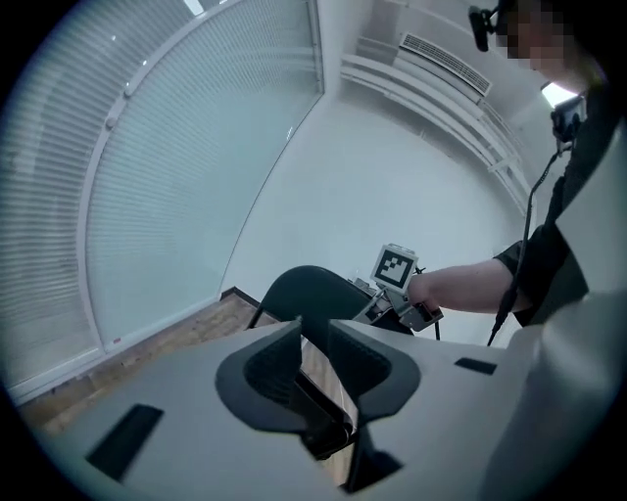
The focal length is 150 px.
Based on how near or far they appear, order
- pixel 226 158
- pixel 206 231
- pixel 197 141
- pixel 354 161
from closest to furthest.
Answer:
pixel 197 141 < pixel 226 158 < pixel 206 231 < pixel 354 161

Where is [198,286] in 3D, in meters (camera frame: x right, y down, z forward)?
(-0.967, 0.299, 1.033)

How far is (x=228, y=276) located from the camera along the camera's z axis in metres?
1.472

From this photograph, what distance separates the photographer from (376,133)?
1384mm

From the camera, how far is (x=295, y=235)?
1513 mm

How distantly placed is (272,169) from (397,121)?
165.8 centimetres

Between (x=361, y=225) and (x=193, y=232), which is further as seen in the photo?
(x=361, y=225)

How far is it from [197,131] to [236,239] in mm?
953

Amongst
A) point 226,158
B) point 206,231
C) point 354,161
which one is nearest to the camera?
point 226,158

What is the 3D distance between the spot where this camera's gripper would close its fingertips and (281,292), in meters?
0.319

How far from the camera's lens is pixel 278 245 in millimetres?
1537

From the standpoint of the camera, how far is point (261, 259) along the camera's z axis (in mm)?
1575

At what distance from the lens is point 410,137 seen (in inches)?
53.44

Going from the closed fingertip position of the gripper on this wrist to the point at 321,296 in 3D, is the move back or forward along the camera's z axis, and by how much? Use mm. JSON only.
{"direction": "forward", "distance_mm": 267}

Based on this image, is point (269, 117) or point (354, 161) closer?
point (269, 117)

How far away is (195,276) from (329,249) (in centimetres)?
123.0

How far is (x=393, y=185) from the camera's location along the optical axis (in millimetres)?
1422

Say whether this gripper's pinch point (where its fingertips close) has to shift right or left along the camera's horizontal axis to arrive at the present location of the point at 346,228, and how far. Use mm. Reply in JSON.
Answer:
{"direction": "right", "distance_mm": 318}

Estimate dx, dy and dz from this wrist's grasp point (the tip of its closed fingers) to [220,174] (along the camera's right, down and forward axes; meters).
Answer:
(-0.584, -0.522, 0.656)

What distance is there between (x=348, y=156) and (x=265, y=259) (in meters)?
1.444

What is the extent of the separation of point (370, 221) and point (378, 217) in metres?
0.097

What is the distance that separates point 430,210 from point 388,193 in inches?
21.90

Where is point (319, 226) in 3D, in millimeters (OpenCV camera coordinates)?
(56, -245, 1492)

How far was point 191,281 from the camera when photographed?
927 millimetres

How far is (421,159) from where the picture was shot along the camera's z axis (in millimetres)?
1370

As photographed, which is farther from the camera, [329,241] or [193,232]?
[329,241]

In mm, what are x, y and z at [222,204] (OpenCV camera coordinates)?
(-644, -321, 923)
